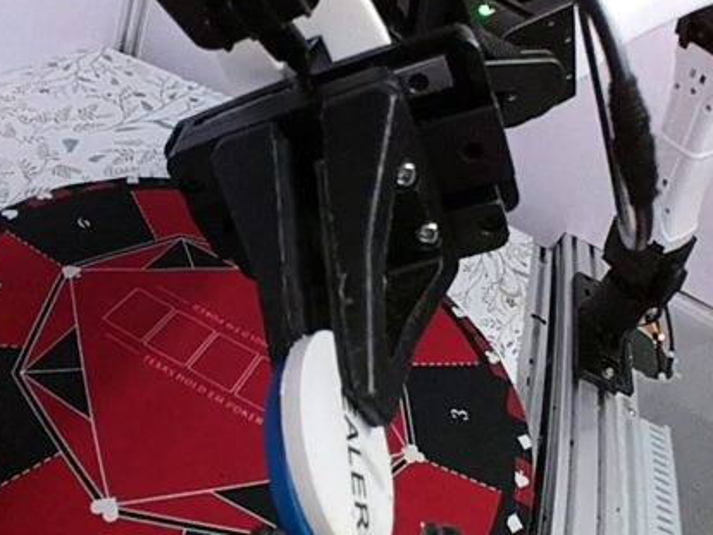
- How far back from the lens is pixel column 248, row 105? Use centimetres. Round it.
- 17 centimetres
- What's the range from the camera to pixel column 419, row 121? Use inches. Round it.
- 6 inches
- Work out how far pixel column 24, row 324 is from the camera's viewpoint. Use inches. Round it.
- 14 inches
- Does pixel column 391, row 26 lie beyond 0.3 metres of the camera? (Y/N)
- N
